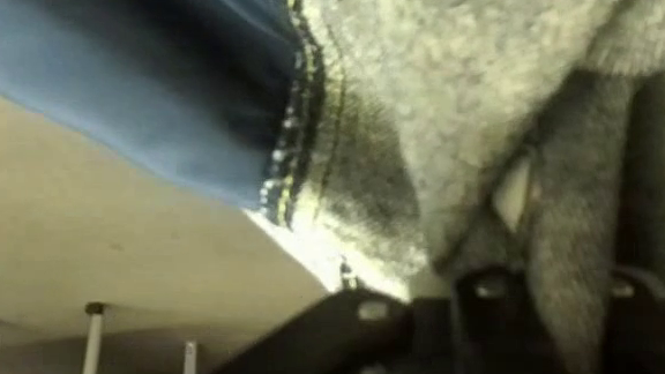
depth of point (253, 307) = 352.5 centimeters
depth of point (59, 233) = 294.2 centimeters
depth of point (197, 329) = 372.4 centimeters
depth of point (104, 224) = 287.8 centimeters
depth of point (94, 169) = 256.5 centimeters
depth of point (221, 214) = 281.1 centimeters
